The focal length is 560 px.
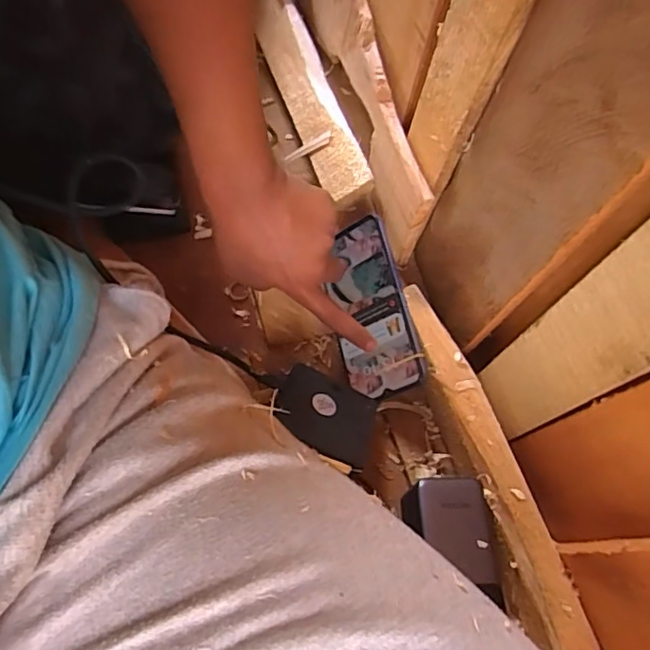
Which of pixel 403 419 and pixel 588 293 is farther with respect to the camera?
pixel 403 419

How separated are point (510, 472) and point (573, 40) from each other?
28.8 cm

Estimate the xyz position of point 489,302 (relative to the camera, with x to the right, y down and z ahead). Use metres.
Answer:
(0.125, -0.017, 0.424)

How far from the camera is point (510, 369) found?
0.412m

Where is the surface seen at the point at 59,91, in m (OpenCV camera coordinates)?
(-0.195, -0.171, 0.411)

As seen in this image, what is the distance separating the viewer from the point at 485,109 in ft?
1.231

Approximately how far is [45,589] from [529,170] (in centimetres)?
34.3

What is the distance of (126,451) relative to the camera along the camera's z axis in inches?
11.04

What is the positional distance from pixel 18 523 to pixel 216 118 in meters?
0.249

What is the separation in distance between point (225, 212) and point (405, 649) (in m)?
0.285

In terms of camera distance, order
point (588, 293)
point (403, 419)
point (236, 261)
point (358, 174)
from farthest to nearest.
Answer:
point (358, 174), point (403, 419), point (236, 261), point (588, 293)

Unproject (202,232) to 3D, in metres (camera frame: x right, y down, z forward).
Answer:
(-0.118, -0.090, 0.541)

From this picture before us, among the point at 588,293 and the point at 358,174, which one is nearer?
the point at 588,293

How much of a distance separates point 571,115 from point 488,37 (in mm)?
81

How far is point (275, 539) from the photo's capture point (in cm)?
26.2

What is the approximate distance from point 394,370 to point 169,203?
0.825 feet

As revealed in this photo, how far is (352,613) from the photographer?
0.245 meters

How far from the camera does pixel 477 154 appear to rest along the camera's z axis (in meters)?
0.396

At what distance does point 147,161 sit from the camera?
19.65 inches

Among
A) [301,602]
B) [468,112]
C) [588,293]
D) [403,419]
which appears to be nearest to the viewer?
[301,602]

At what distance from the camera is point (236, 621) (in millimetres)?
239

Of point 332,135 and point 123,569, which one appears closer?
point 123,569

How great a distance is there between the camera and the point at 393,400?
473 mm
